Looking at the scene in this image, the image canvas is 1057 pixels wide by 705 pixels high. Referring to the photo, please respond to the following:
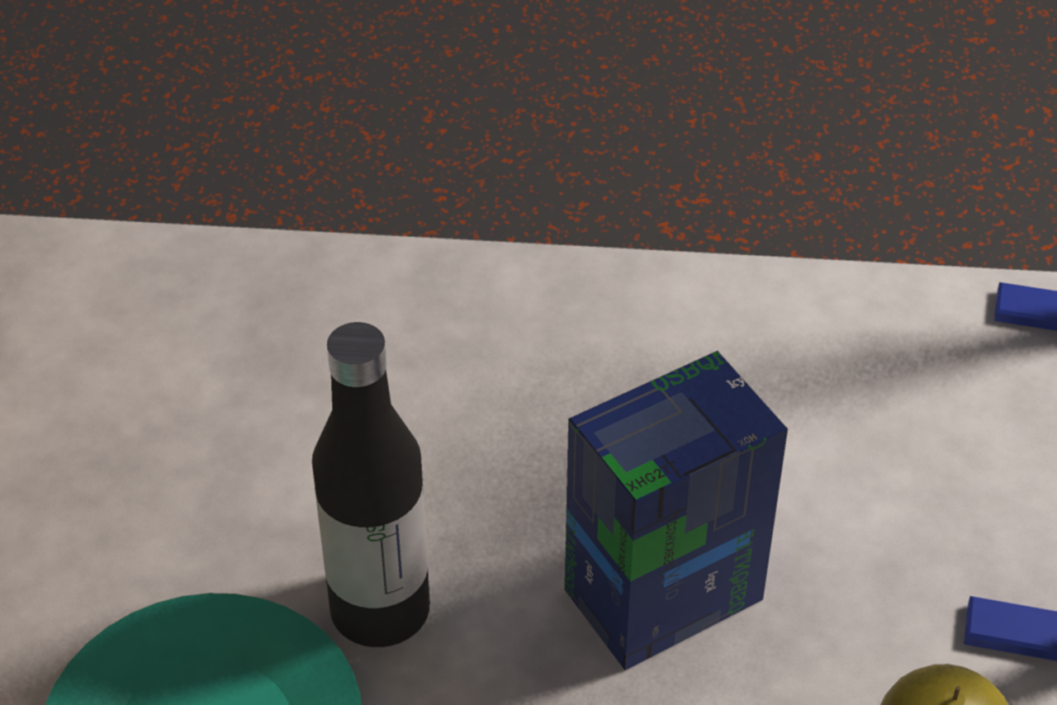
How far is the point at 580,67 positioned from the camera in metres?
2.51

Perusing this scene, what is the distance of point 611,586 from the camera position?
45.20 inches

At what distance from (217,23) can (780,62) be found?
0.71 meters

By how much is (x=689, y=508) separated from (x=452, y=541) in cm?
20.2

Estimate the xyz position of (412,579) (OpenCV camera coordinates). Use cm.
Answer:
(-6.6, 13.0, 116.2)

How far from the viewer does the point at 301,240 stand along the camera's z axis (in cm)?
142.6

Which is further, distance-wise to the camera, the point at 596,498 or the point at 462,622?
the point at 462,622

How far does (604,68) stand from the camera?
2510 mm

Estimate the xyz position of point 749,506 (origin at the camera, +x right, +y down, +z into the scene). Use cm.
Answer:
(12.3, 8.6, 113.4)

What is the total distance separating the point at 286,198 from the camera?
235.1 centimetres

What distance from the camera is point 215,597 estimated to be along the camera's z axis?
1.20 metres

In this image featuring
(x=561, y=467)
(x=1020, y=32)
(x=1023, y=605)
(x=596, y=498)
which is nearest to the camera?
(x=596, y=498)

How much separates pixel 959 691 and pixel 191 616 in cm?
44.3

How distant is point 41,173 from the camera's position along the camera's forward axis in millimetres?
2379

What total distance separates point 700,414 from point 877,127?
4.595 ft

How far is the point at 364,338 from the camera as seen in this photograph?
3.436 feet

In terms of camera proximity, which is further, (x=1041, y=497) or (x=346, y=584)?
(x=1041, y=497)

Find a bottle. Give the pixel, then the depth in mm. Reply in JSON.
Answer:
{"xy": [370, 499], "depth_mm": 1093}
